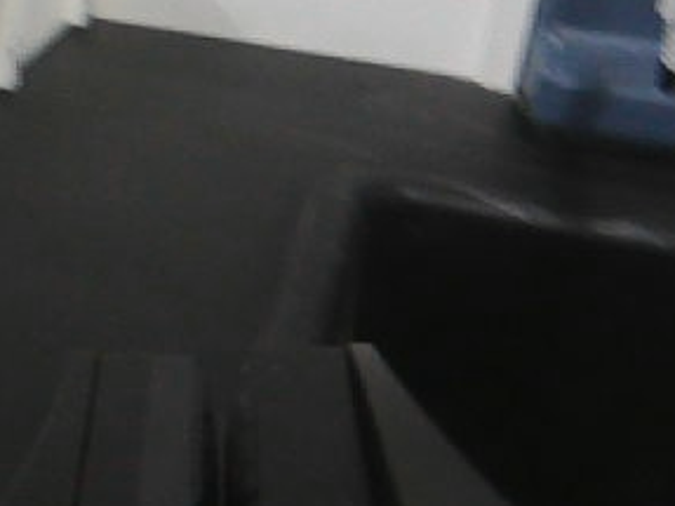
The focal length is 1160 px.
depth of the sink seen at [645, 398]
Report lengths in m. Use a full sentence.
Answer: The distance from the camera to the sink seen at [645, 398] is 0.669 m.
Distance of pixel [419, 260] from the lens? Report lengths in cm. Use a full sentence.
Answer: From the lens, pixel [419, 260] is about 65.7 cm away.
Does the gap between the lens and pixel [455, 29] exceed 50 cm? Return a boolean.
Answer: true
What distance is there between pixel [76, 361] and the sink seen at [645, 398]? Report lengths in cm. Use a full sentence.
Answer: Pixel [76, 361] and the sink seen at [645, 398] are 33.0 cm apart.
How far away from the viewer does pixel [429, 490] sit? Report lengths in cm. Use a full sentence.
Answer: Seen from the camera, pixel [429, 490] lies at a depth of 9.4 cm.
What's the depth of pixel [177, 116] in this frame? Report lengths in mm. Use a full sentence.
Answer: The distance between the lens and pixel [177, 116] is 709 mm.
